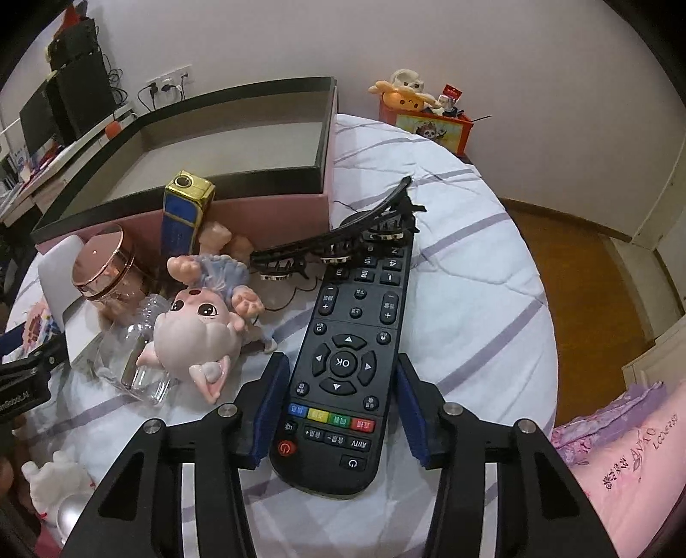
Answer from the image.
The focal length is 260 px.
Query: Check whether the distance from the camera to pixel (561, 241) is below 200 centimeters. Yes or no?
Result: Yes.
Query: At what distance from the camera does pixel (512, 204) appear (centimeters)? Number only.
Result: 127.7
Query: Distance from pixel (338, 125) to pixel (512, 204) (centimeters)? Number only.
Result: 150.2
